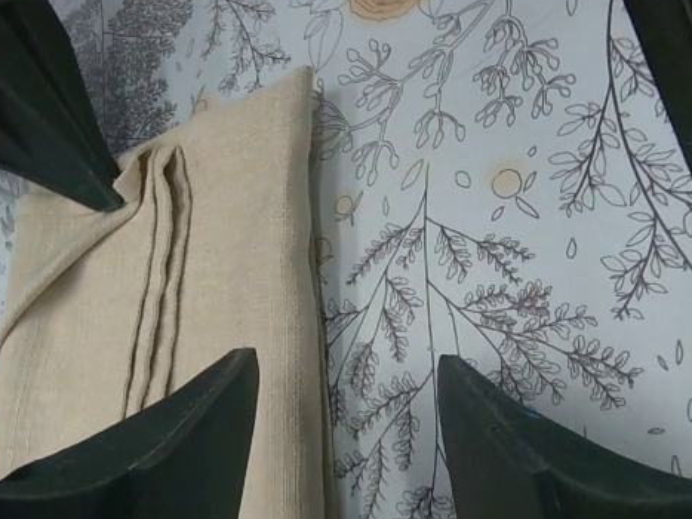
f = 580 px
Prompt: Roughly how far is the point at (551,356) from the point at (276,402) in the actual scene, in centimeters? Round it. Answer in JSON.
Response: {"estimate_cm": 8}

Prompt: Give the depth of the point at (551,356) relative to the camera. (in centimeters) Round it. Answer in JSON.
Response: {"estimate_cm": 15}

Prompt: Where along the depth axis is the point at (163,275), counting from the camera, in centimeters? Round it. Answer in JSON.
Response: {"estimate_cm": 22}

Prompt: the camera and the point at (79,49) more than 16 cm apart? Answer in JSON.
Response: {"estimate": true}

